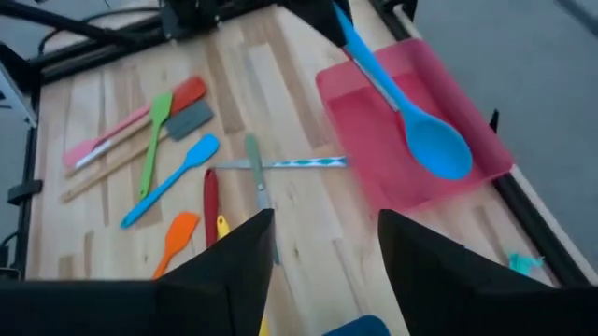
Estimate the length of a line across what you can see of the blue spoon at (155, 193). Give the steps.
Physical size: about 20.9 cm
Endpoints: (120, 226), (216, 138)
Apparent size = sqrt((216 - 120)^2 + (226 - 138)^2) = 130 px
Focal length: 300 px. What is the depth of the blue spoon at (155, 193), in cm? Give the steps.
Distance from the camera = focal length * physical size / apparent size = 300 * 20.9 / 130 = 48.2 cm
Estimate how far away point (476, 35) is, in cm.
167.4
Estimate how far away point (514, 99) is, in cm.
148.2
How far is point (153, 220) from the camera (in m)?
0.484
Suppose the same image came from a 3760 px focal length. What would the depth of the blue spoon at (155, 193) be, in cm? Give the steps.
Distance from the camera = focal length * physical size / apparent size = 3760 * 20.9 / 130 = 604.5 cm
